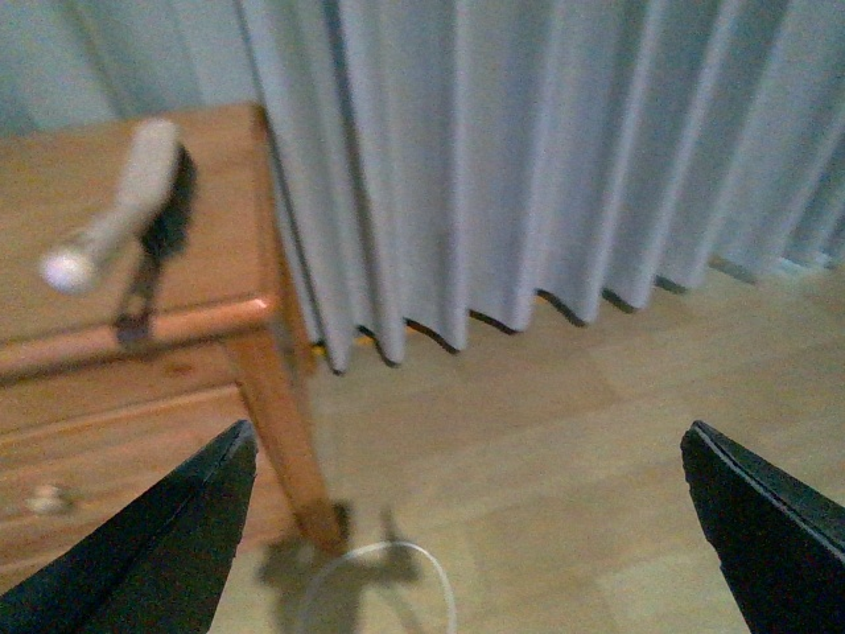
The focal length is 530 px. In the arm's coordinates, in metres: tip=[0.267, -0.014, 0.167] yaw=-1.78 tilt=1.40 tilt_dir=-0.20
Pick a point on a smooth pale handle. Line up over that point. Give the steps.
Smooth pale handle: at (74, 264)
Where the gripper would land: below the picture
Error right in the picture ≈ -0.186 m
Error up in the picture ≈ 0.156 m
Picture right, in the arm's axes = (cos(yaw), sin(yaw)) = (cos(-1.78), sin(-1.78)) = (-0.208, -0.978)
Picture up, in the arm's axes = (-sin(yaw), cos(yaw)) = (0.978, -0.208)
Move = error right · picture right + error up · picture up = -0.186 · (-0.208, -0.978) + 0.156 · (0.978, -0.208) = (0.191, 0.149) m
Target = tip + move = (0.267, -0.014) + (0.191, 0.149) = (0.458, 0.135) m
Length of the move = √(0.191² + 0.149²) = 0.242 m
Already lined up (within 0.02 m)? 0.242 ≥ 0.02, so no
